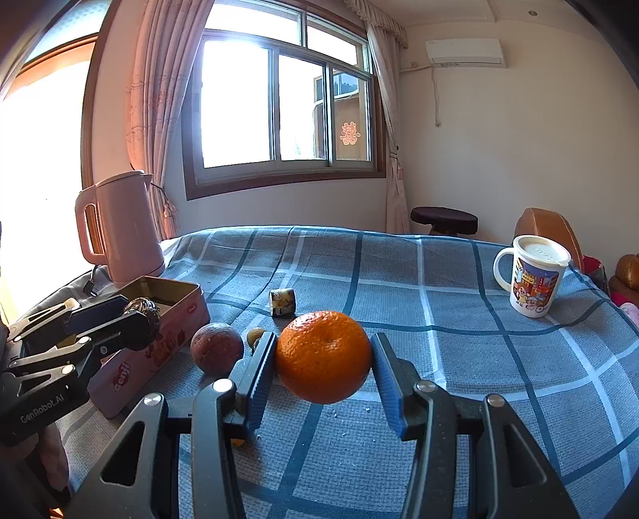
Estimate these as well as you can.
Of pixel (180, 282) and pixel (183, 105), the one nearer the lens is pixel (180, 282).
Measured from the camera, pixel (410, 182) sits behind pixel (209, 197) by 1159mm.
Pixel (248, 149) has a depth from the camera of 1320mm.
